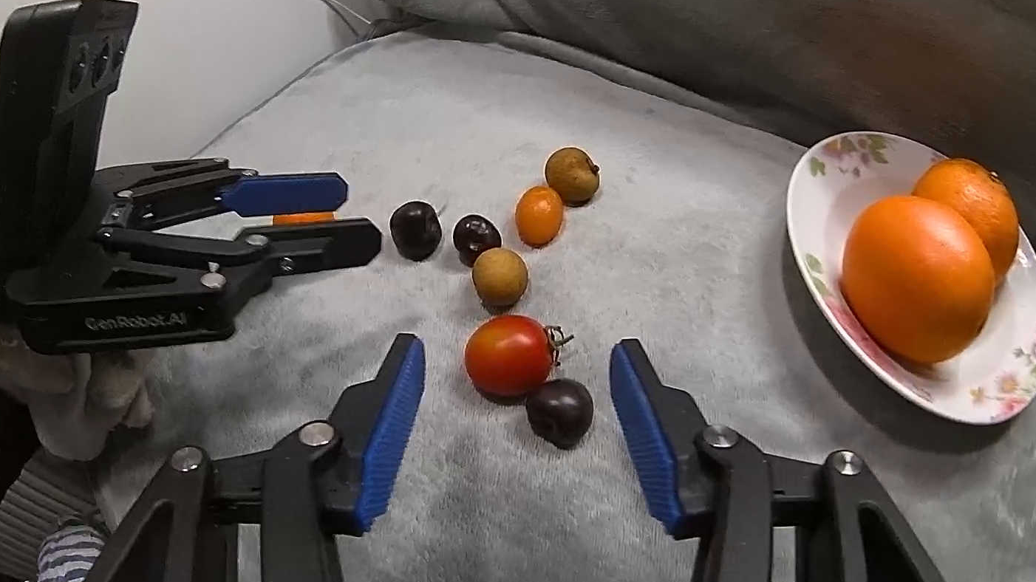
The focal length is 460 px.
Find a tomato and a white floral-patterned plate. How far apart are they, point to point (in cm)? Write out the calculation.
Tomato: at (510, 355), depth ≈ 15.8 cm
White floral-patterned plate: at (822, 276), depth ≈ 15.6 cm
Difference in the image plane ≈ 13.1 cm
Depth difference = 15.8 - 15.6 = 0.2 cm
Distance = √(difference in the image plane² + depth difference²) = √(13.1² + 0.2²) = 13.1 cm
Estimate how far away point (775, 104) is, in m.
0.253
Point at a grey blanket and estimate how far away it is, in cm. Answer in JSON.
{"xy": [658, 121], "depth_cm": 27.7}
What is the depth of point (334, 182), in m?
0.194
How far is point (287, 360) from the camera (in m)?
0.190
